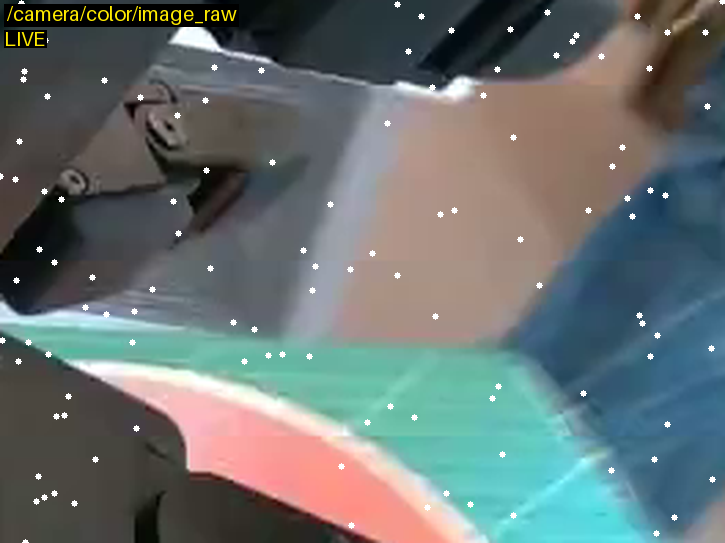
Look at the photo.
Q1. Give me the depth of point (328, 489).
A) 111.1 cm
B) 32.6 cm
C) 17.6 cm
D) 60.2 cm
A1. B

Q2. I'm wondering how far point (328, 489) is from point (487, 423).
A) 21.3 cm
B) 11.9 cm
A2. A

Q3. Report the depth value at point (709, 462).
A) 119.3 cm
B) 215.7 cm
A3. A

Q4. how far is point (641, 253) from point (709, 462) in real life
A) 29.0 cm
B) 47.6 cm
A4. A

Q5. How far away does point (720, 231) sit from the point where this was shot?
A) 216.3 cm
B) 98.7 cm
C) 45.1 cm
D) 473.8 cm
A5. B

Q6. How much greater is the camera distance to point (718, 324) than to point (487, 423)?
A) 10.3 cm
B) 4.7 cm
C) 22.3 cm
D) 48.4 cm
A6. D

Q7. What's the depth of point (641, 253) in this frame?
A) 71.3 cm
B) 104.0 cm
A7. B

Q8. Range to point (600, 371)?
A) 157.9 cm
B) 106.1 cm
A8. B

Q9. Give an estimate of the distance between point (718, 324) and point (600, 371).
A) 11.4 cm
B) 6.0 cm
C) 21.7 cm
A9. A

